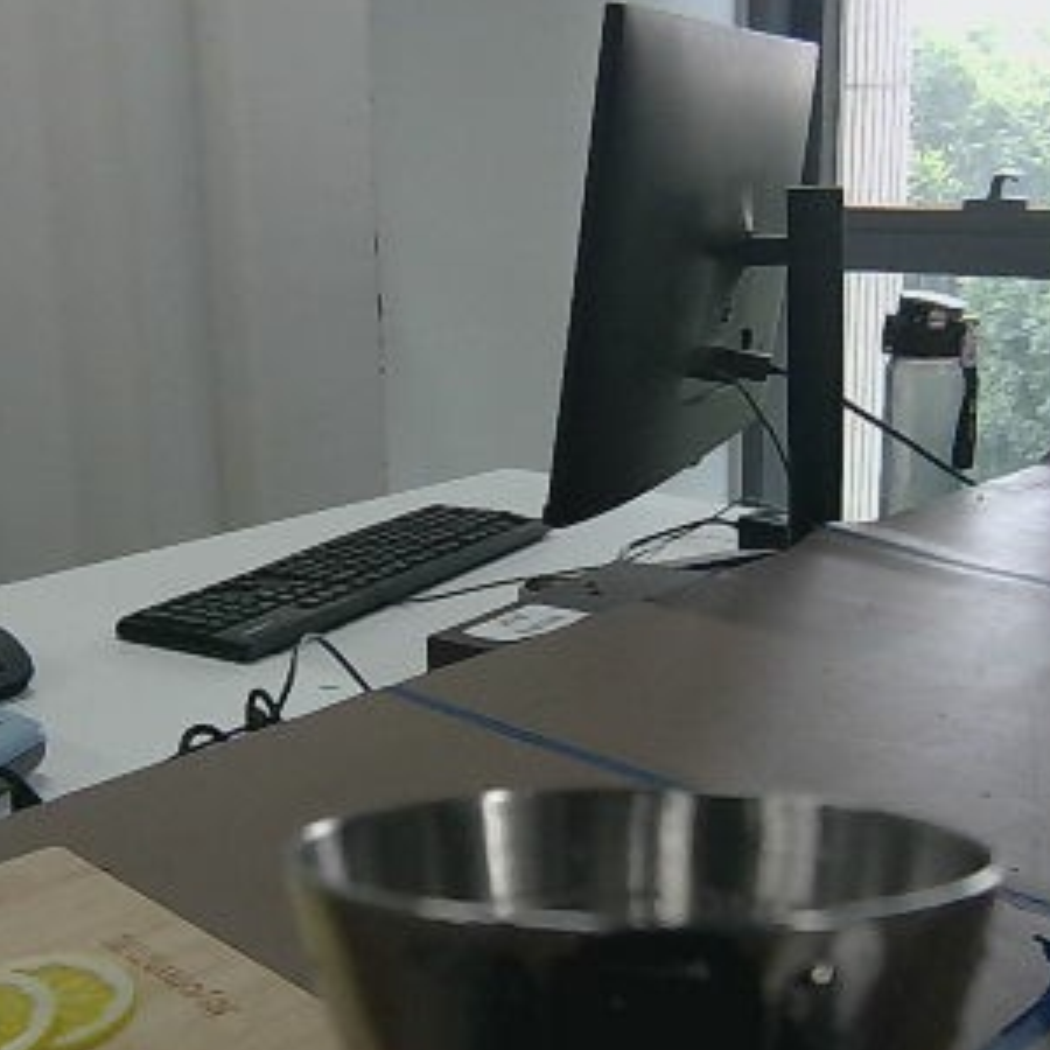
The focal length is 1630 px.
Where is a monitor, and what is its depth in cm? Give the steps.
Location: (701, 141)
Endpoints: (659, 486), (712, 27)
Span in the image = √((712 - 659)² + (486 - 27)²) = 462 px
Physical span ≈ 31.4 cm
Distance = focal length · physical span / span in the image = 1630 · 31.4 / 462 = 110.8 cm
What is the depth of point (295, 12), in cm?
245.2
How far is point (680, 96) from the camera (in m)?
1.044
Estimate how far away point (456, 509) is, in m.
1.612
